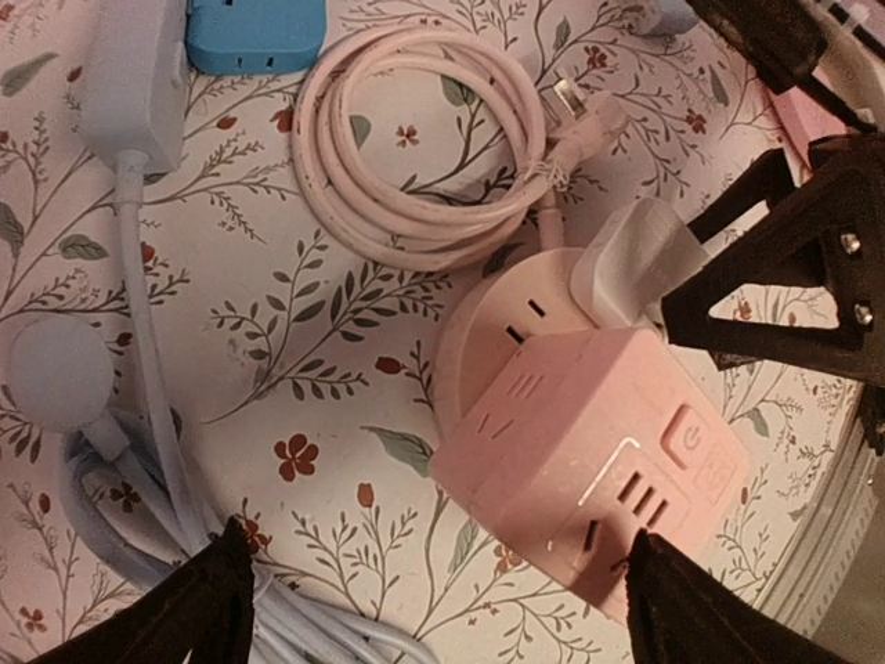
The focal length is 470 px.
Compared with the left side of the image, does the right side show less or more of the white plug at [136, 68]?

Less.

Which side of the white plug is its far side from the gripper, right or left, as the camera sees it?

Left.

